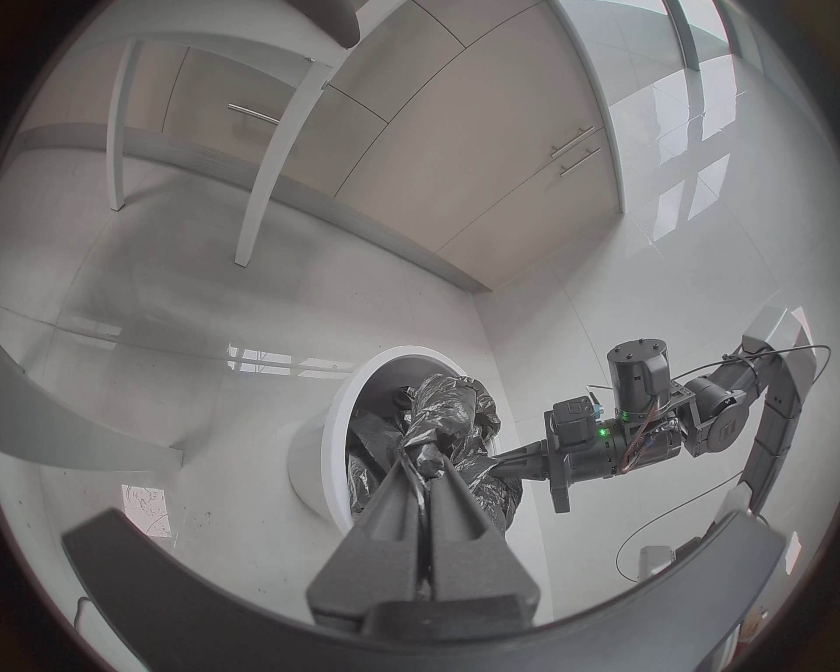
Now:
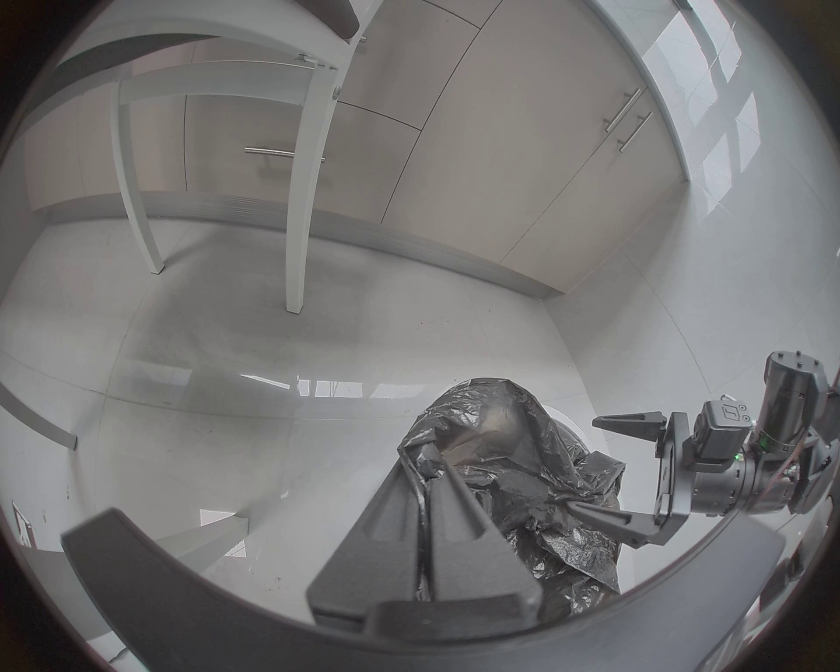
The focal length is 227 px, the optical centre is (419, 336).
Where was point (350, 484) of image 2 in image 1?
[278, 424]
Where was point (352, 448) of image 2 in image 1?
[282, 393]
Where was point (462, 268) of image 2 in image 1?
[402, 252]
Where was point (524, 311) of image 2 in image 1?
[452, 300]
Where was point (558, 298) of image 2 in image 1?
[486, 294]
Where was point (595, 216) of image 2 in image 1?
[527, 227]
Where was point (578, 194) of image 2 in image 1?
[515, 205]
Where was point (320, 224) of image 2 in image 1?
[277, 187]
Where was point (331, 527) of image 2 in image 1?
[259, 463]
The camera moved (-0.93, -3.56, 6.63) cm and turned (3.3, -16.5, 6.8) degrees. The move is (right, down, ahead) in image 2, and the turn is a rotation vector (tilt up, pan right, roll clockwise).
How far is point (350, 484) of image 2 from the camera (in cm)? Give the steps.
In image 1: (278, 424)
Lens distortion: too large to triangulate
Estimated depth ≈ 29.3 cm
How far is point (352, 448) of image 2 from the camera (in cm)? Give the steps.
In image 1: (282, 393)
Lens distortion: too large to triangulate
Estimated depth ≈ 32.6 cm
